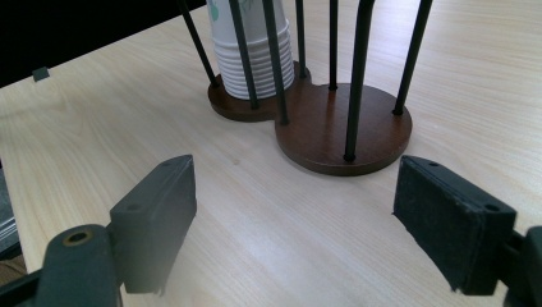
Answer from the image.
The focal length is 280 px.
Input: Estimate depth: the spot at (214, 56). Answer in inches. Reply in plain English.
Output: From the viewpoint of this photo, the spot at (214, 56) is 14.7 in away.
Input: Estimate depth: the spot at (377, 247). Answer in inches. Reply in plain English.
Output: From the viewpoint of this photo, the spot at (377, 247) is 6.1 in away.
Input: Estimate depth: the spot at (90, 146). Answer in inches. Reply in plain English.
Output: From the viewpoint of this photo, the spot at (90, 146) is 10.5 in away.
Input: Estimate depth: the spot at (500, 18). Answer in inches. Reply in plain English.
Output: From the viewpoint of this photo, the spot at (500, 18) is 13.2 in away.
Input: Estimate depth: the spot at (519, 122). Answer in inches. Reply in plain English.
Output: From the viewpoint of this photo, the spot at (519, 122) is 8.2 in away.
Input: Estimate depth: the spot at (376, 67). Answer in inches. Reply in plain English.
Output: From the viewpoint of this photo, the spot at (376, 67) is 11.6 in away.
